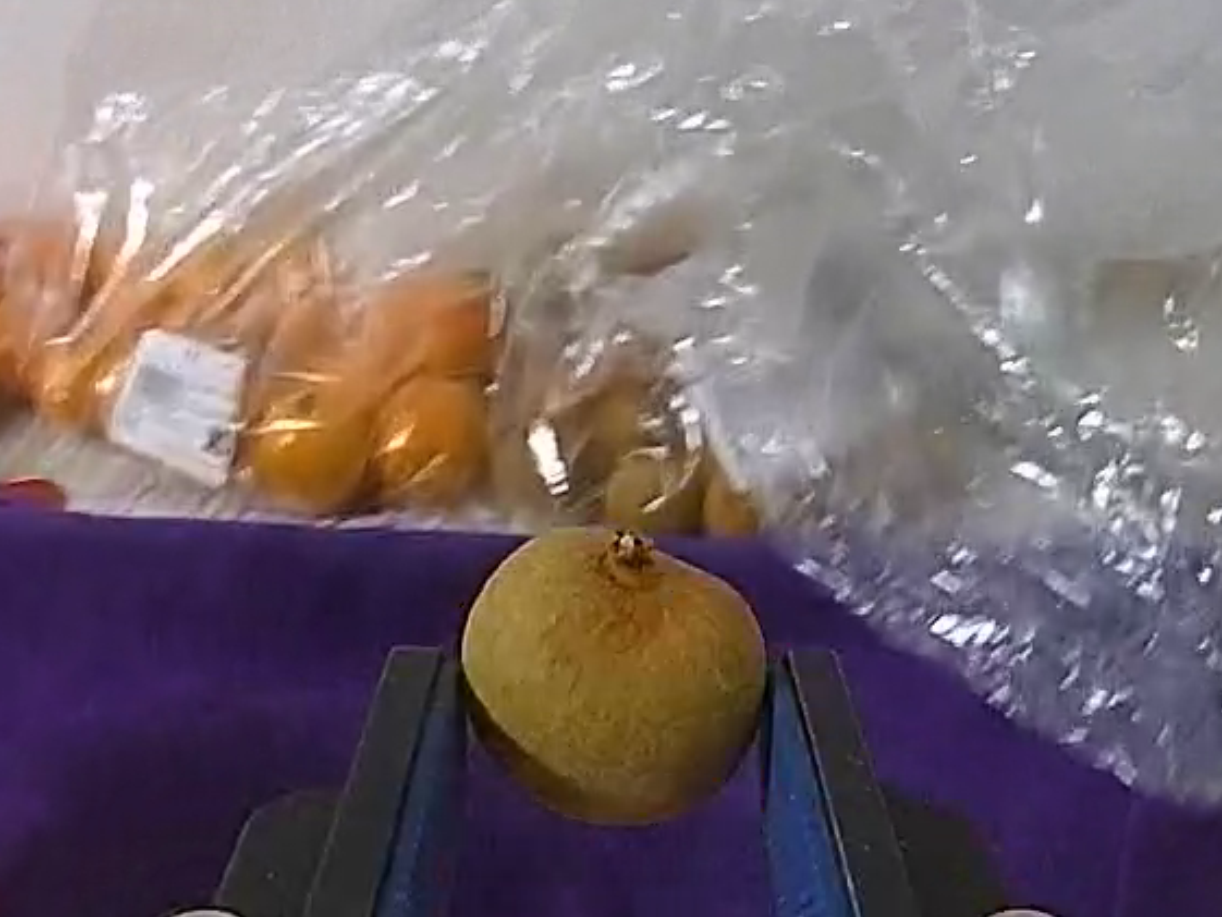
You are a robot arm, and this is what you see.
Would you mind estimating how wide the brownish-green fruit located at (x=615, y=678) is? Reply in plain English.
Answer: The breadth of the brownish-green fruit located at (x=615, y=678) is about 3 centimeters.
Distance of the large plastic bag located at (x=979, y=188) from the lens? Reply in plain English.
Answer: As far as I can tell, the large plastic bag located at (x=979, y=188) is 28 centimeters from the camera.
